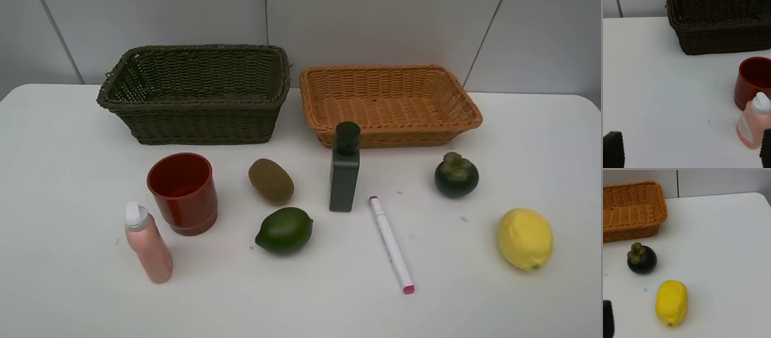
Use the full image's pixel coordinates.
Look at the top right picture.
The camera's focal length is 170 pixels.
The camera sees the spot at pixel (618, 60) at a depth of 51cm.
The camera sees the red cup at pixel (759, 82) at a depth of 42cm.
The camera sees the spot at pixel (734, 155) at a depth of 35cm.
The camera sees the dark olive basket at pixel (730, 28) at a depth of 43cm.
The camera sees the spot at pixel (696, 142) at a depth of 37cm.
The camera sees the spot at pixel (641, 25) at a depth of 61cm.
